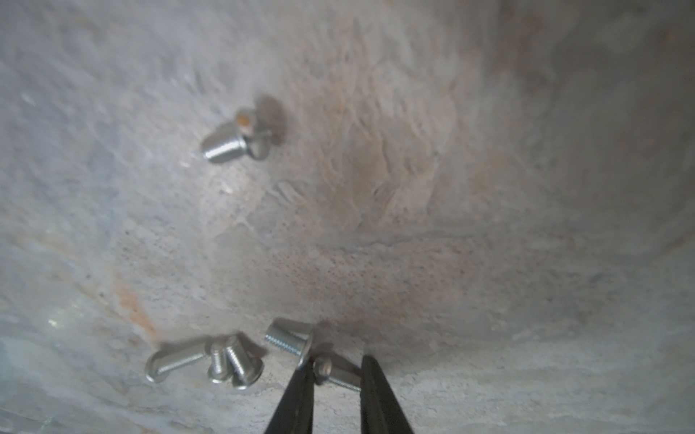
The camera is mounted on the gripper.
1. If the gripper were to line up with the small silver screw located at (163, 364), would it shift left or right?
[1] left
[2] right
1
